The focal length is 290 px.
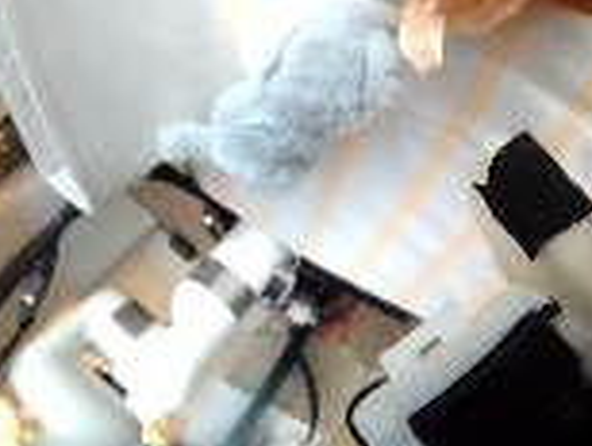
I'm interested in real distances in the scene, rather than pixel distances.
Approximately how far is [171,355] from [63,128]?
28.0cm

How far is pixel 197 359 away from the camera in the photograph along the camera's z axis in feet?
1.123

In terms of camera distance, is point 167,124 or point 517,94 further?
point 167,124

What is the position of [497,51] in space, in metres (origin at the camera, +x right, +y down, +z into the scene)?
(0.117, -0.091, 0.125)

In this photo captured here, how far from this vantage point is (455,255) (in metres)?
0.257

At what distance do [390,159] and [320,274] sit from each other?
14.89 inches

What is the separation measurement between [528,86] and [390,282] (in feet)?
0.841

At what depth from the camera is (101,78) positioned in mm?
143

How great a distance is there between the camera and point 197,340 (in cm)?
35.6

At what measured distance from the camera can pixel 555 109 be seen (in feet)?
0.423

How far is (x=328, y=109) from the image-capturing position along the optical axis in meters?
0.131

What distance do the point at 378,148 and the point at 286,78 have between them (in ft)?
0.368

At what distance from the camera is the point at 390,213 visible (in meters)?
0.260

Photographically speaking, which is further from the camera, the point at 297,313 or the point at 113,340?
the point at 297,313

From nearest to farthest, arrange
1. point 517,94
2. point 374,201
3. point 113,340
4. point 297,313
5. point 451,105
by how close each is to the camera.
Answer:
point 517,94 → point 451,105 → point 374,201 → point 113,340 → point 297,313

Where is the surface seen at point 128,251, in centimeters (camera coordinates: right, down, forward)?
(-186.3, 40.9, 315.8)

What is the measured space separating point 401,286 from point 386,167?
16.6 centimetres

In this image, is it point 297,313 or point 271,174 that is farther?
point 297,313

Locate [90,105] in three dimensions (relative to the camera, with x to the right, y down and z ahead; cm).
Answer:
(-12.2, -6.0, 14.2)

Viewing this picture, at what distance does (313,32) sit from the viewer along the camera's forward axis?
4.50 inches

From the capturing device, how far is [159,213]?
307.9 centimetres

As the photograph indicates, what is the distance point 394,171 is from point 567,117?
0.435 feet

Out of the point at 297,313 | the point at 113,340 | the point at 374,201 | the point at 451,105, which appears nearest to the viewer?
the point at 451,105
